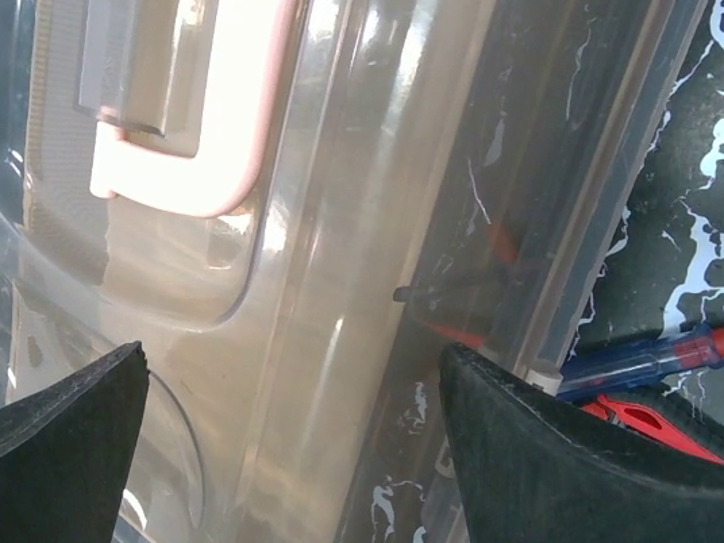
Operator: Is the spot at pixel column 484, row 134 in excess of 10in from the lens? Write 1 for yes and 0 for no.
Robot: 0
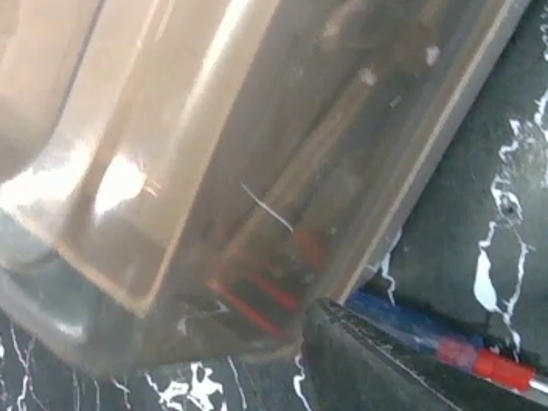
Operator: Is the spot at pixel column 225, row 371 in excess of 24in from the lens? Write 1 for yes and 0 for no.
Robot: 0
